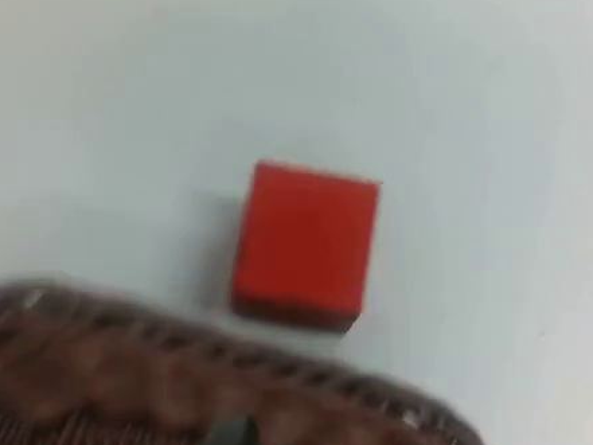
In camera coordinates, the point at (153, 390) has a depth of 26.4 centimetres.
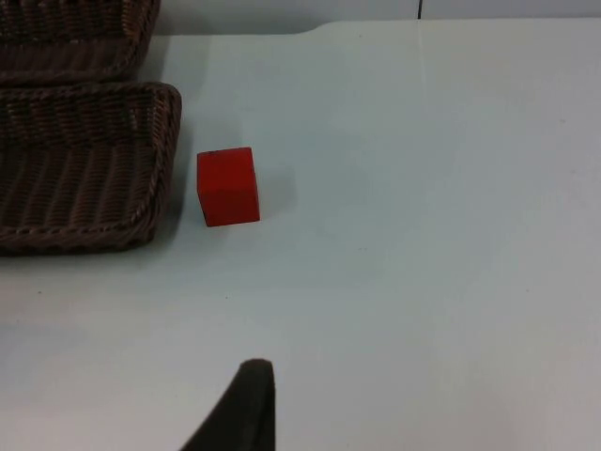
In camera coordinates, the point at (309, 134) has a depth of 59.1 centimetres.
